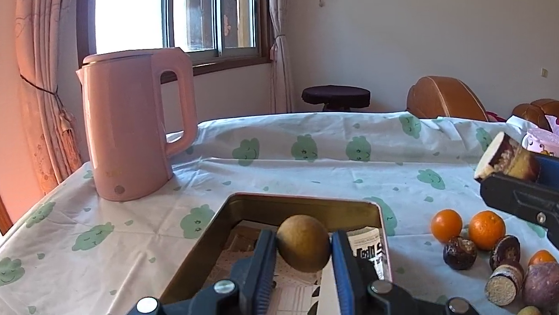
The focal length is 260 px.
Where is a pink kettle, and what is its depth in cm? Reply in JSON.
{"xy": [128, 147], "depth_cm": 30.2}
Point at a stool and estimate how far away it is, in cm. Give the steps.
Location: (337, 98)
Edges: (301, 97), (369, 98)
Span in pixels = sqrt((369 - 301)^2 + (98 - 97)^2) = 68 px
True span: about 56.5 cm
Depth = focal length * true span / span in pixels = 260 * 56.5 / 68 = 216.0 cm
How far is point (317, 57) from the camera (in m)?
2.378
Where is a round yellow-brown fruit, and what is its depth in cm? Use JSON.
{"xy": [304, 248], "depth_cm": 11.1}
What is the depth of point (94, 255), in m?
0.210
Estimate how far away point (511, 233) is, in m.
0.234
